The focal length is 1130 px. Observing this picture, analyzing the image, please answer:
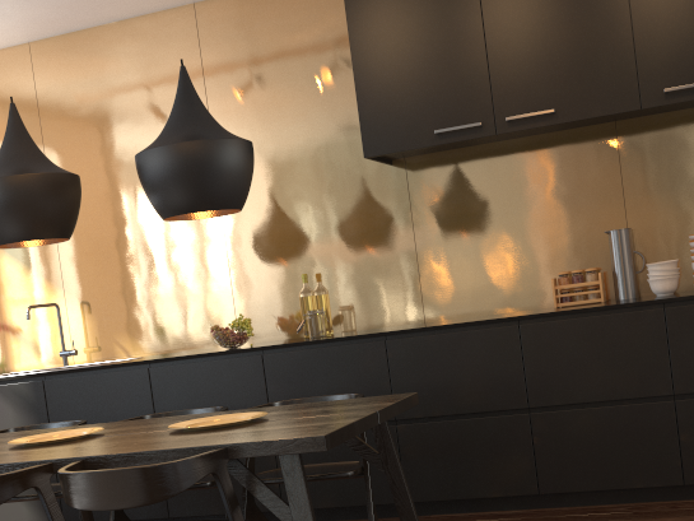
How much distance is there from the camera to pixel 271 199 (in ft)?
20.4

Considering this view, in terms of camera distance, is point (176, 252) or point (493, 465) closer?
point (493, 465)

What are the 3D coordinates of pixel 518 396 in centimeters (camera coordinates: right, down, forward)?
(78, 62, 509)

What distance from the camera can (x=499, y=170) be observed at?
5822mm

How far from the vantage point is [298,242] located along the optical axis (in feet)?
20.2

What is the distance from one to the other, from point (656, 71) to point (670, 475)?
1.78m

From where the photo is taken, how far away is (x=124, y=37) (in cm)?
647

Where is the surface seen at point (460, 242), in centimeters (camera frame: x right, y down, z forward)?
(59, -9, 588)

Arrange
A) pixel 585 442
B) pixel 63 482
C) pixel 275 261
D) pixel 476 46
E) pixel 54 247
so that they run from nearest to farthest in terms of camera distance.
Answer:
pixel 63 482
pixel 585 442
pixel 476 46
pixel 275 261
pixel 54 247

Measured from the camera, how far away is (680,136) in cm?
556

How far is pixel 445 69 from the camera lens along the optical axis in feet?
17.8

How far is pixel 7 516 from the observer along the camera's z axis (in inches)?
233

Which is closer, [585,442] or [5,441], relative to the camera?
[5,441]

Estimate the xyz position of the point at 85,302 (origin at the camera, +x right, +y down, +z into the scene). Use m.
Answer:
(-1.53, 0.25, 6.57)

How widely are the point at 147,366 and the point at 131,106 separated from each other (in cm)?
162

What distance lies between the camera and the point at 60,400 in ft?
19.1

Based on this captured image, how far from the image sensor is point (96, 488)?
10.2 feet

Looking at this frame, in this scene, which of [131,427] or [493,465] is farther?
[493,465]

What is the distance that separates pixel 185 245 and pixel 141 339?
610 mm

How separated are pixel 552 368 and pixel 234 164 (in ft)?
6.43

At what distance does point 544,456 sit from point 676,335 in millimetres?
787

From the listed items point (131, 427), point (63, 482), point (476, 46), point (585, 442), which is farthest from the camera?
point (476, 46)

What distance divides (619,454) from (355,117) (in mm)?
2264
